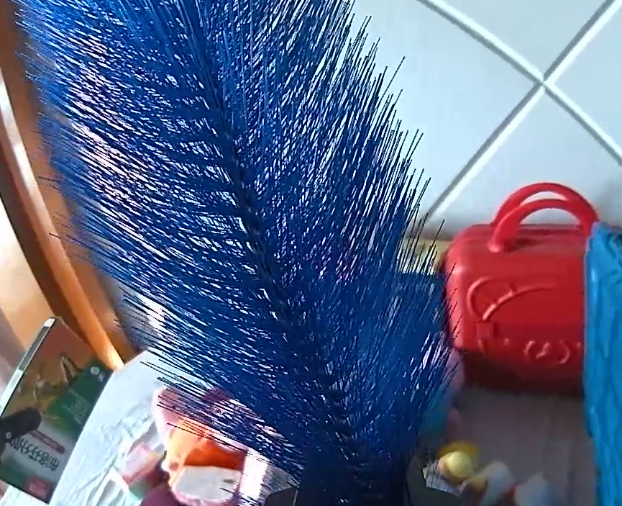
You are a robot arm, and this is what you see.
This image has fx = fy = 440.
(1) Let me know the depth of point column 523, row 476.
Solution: The camera is 46.6 cm from point column 523, row 476.
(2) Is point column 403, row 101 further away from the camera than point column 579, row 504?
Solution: yep
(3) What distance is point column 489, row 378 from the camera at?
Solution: Depth: 61.3 cm.
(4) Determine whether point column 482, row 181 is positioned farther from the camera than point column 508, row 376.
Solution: yep
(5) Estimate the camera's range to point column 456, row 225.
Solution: Its depth is about 74.2 cm.
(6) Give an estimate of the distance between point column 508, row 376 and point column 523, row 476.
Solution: Just about 16.4 cm.
